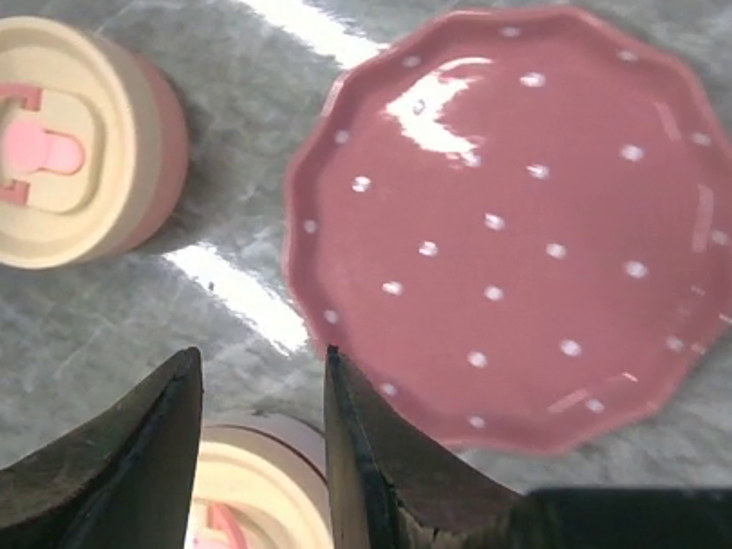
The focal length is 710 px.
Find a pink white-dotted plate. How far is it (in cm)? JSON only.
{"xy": [521, 186], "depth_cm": 31.8}
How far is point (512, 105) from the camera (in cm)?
31.6
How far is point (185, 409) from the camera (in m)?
0.134
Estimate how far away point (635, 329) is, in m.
0.308
